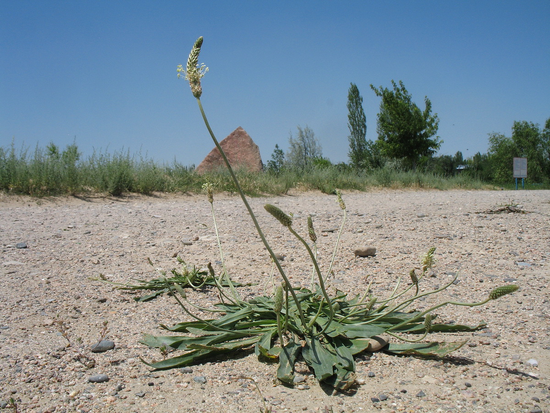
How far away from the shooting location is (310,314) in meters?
1.90

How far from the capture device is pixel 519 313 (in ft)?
6.93

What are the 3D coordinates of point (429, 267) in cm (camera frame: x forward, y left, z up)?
(174, -67, -26)

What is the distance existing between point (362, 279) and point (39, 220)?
3.78 metres

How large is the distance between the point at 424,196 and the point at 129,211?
531 centimetres

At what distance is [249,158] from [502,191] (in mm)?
7574

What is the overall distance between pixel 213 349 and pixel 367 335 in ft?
2.10

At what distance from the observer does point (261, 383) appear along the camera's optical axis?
1.51 meters

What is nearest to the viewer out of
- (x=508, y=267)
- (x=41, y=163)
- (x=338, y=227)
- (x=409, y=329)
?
(x=409, y=329)

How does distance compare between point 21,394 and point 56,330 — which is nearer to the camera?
point 21,394

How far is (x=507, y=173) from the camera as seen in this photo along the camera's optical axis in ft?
106

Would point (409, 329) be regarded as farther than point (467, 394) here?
Yes

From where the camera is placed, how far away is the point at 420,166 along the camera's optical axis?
2048 cm

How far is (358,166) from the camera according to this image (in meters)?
25.7

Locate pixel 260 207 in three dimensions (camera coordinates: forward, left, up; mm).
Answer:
(5980, 222, -10)

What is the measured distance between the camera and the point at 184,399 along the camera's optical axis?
1408 mm

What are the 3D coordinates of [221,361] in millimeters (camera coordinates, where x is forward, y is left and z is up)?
(1714, 230, -661)

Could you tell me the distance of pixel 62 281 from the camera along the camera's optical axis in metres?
2.74

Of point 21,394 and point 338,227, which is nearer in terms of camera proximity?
point 21,394

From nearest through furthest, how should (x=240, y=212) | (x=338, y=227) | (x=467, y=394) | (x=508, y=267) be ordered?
1. (x=467, y=394)
2. (x=508, y=267)
3. (x=338, y=227)
4. (x=240, y=212)

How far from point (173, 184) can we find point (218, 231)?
4.50 metres

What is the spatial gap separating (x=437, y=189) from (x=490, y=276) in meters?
10.6

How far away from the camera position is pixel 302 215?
15.9ft
